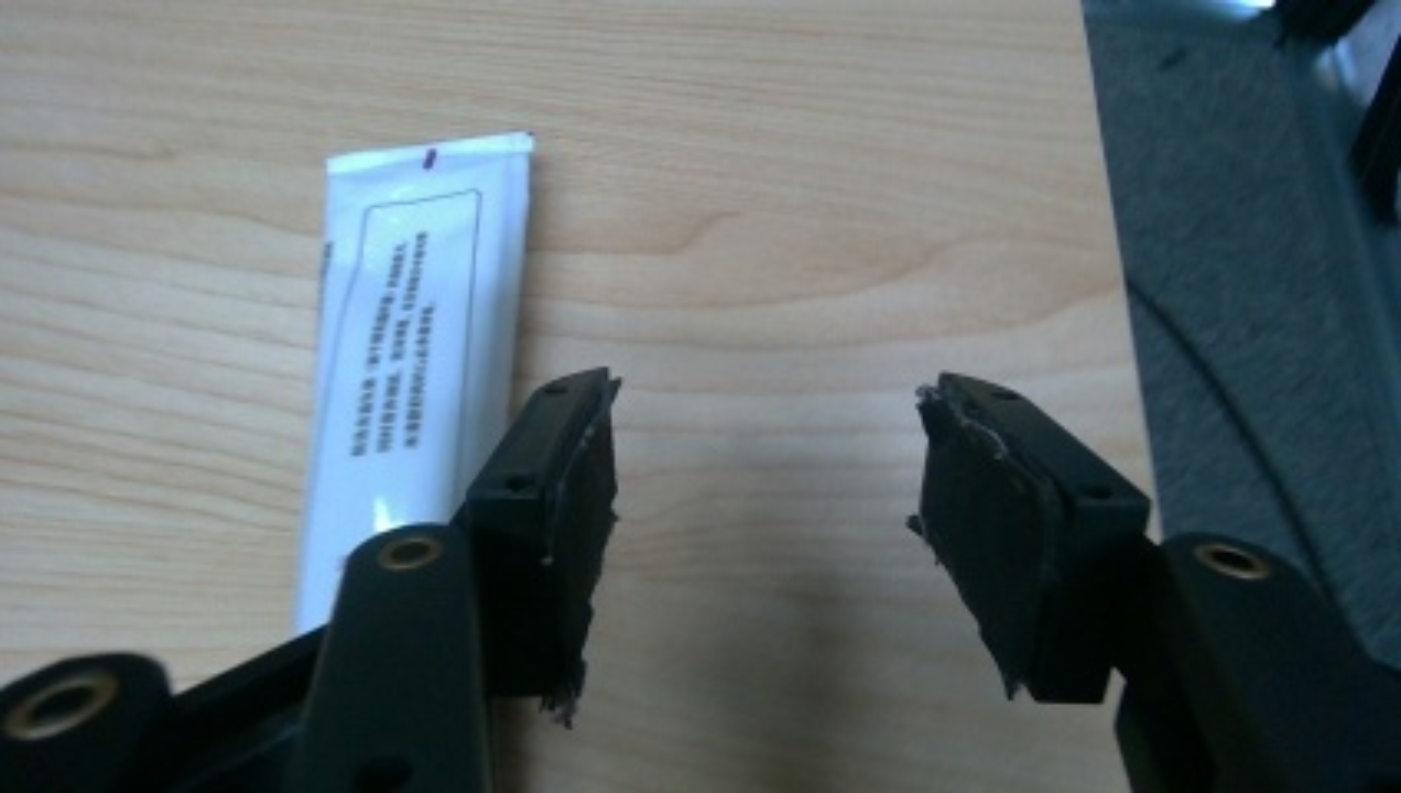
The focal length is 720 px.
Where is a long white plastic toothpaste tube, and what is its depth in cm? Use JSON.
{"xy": [424, 203], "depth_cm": 14.9}
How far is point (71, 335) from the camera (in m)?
0.152
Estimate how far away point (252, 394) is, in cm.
14.7
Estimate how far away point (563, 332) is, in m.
0.153
